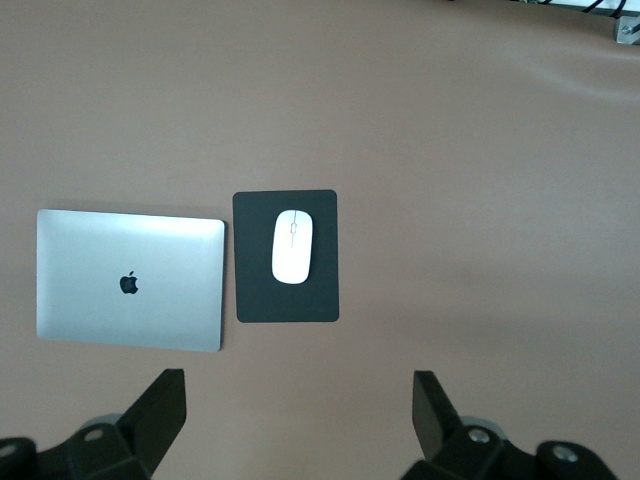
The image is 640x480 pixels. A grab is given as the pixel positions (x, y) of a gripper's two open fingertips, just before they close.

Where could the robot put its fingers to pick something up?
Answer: [[268, 244], [317, 247]]

